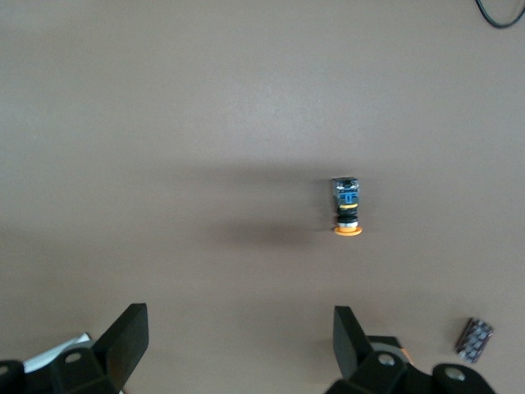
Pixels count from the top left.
Input: The dark component located at (477, 334) — real length?
A. 95mm
B. 67mm
Output: B. 67mm
